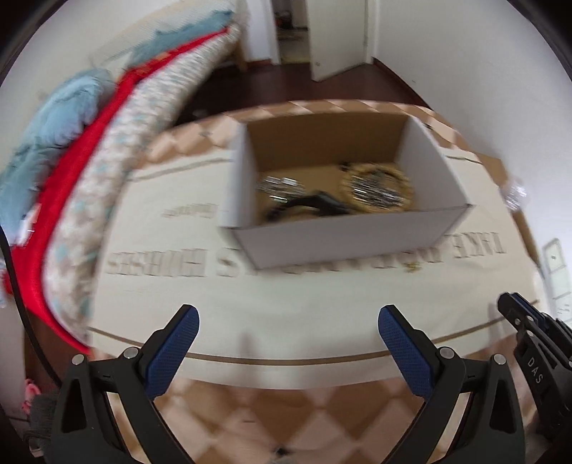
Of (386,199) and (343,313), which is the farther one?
(386,199)

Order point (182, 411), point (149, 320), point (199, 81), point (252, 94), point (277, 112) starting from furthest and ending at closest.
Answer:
point (252, 94) → point (199, 81) → point (277, 112) → point (149, 320) → point (182, 411)

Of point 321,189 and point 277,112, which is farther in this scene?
point 277,112

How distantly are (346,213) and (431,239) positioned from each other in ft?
0.27

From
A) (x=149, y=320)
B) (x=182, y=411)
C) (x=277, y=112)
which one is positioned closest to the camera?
(x=182, y=411)

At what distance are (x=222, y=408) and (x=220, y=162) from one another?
272 mm

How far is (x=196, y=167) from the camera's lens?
26.4 cm

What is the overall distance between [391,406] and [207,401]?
152mm

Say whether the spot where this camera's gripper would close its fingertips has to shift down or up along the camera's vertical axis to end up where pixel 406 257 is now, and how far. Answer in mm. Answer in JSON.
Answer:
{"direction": "up", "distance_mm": 21}

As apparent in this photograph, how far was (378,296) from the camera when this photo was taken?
0.558 feet

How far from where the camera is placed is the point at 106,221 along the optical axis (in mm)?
290

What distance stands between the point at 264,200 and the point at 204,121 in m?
0.23

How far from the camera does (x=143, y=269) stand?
203 mm

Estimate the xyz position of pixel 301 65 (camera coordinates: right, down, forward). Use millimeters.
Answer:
(119, -1556, 1462)

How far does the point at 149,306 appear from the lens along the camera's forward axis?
18.3 centimetres

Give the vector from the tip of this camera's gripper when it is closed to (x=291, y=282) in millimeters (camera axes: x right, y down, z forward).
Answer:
(3, -1, 53)

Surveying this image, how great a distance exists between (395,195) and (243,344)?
206 millimetres

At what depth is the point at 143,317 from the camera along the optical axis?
178 millimetres

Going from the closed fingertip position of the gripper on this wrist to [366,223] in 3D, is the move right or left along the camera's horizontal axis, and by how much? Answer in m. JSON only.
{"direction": "right", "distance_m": 0.050}

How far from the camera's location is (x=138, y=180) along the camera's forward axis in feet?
0.90

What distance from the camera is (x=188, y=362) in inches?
6.19

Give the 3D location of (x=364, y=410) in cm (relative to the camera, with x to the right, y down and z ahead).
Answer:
(6.1, 13.3, 12.7)

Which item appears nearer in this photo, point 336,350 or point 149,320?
point 336,350

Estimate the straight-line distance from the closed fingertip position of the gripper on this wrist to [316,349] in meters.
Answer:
0.06

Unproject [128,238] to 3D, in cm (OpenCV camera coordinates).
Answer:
(-20.0, -0.5, 22.5)

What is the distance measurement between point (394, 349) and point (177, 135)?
0.40 meters

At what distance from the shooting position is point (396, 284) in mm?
173
